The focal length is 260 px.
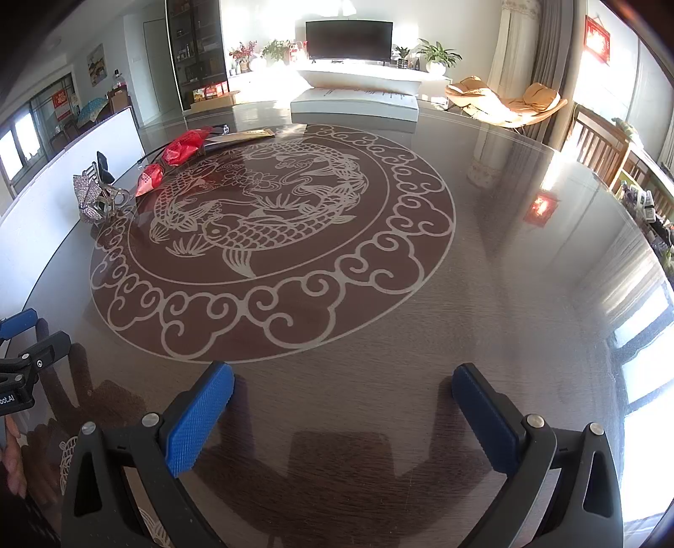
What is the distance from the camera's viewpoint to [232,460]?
0.08 meters

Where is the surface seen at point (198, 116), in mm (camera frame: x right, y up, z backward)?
(-322, 375, -420)

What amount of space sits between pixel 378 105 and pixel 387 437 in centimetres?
40.1

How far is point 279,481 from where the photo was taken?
77mm

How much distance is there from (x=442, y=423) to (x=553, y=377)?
0.07 metres

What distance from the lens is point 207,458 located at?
80 millimetres

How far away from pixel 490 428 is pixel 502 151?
38.2 centimetres

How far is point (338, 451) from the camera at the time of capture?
0.09 metres

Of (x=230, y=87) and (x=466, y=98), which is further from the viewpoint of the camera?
(x=230, y=87)

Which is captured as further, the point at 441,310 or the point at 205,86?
the point at 205,86

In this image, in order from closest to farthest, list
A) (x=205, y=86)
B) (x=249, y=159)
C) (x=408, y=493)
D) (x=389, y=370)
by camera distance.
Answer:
(x=408, y=493) → (x=389, y=370) → (x=249, y=159) → (x=205, y=86)

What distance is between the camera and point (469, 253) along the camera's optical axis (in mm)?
152

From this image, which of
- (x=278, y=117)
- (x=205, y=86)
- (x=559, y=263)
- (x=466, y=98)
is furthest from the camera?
(x=205, y=86)

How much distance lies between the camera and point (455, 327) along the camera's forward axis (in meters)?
0.12

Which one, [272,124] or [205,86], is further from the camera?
[205,86]

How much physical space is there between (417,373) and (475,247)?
3.86 inches

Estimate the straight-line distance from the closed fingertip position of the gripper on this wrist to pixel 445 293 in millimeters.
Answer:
63

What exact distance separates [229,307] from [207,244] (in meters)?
0.06

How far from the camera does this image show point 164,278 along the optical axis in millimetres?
137

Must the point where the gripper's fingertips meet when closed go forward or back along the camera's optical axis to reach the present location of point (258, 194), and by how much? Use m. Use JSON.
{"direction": "forward", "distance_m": 0.058}

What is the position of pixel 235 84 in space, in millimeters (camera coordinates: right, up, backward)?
(-1215, 2262, -2084)

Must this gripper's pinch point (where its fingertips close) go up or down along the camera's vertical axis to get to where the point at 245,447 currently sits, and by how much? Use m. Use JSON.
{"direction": "down", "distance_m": 0.029}

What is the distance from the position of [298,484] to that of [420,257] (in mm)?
133

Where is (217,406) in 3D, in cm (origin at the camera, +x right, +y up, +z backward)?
(-4.9, -4.7, -8.5)

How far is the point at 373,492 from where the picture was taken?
7.5 centimetres

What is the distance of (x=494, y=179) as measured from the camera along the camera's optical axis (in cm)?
22.4

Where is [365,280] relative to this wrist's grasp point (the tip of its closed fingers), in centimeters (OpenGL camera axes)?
(1.1, 3.9, -0.8)
